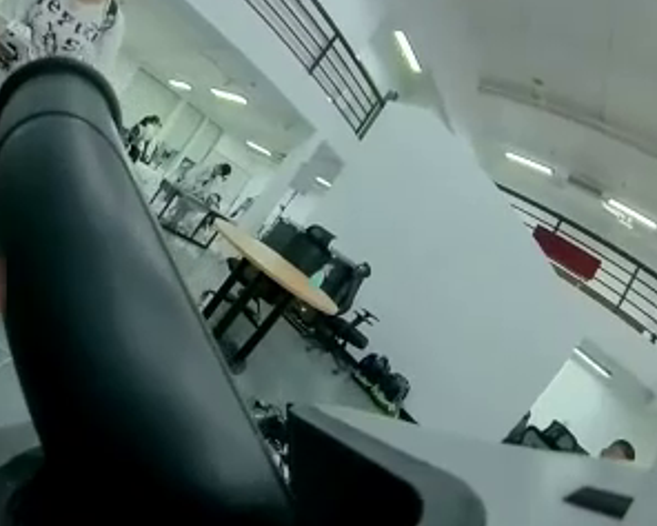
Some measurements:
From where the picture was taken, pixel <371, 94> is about 5.68 m away.
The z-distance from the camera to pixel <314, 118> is 4.68 m.
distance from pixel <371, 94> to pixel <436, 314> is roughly 3.82 m
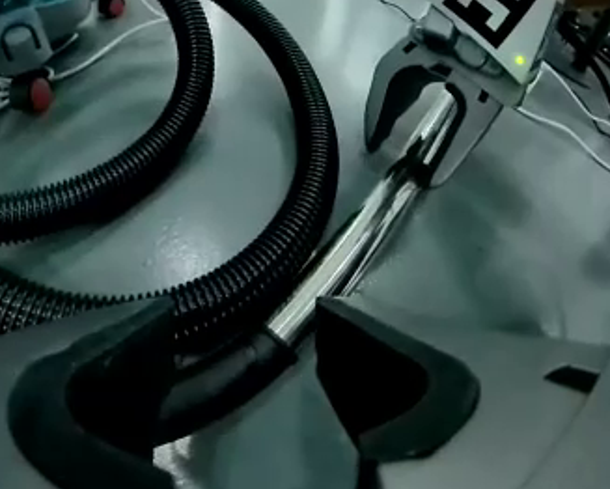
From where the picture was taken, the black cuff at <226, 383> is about 0.16 m away.
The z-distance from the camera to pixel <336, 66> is 0.39 m.
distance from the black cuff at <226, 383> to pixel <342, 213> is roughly 0.17 m
